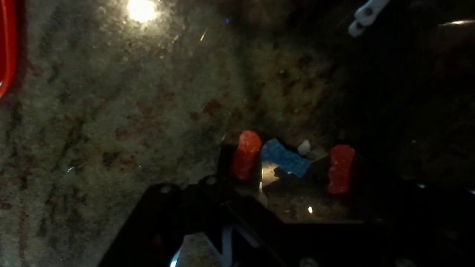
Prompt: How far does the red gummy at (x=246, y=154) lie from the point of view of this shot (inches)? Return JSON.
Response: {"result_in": 6.3}

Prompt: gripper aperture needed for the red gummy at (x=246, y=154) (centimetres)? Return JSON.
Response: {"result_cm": 1.3}

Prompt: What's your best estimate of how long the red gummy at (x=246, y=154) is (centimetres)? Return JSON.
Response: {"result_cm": 3.1}

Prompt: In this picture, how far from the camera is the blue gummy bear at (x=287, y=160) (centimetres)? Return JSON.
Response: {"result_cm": 16.1}

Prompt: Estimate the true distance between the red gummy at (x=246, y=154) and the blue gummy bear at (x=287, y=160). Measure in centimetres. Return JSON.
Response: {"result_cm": 2.5}

